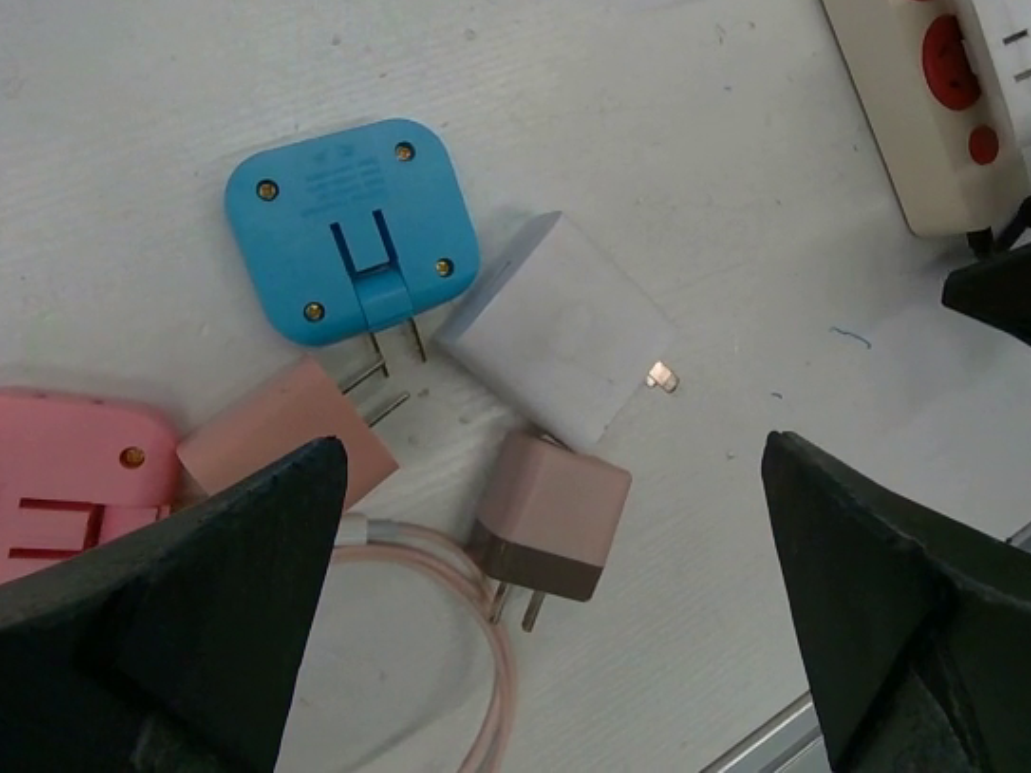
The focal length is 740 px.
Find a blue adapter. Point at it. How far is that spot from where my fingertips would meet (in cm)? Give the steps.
Where the fingertips would meet: at (556, 445), depth: about 14.8 cm
Blue adapter: at (352, 226), depth: about 21.1 cm
Forward = object depth - fingertip depth = 21.1 - 14.8 = 6.3 cm
Right of the fingertips: about -6.2 cm
Down from the fingertips: about -5.2 cm
Total distance = sqrt(forward^2 + right^2 + down^2) = sqrt(6.3^2 + (-6.2)^2 + (-5.2)^2) = 10.3 cm
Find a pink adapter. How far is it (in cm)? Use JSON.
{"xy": [54, 479], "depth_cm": 18.4}
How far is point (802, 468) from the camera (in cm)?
12.5
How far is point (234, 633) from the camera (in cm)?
10.0
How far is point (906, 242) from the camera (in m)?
0.322
